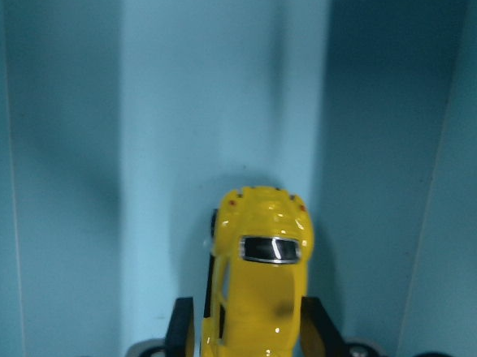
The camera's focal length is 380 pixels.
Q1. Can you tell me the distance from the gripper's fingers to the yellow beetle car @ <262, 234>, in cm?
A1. About 3.8 centimetres.

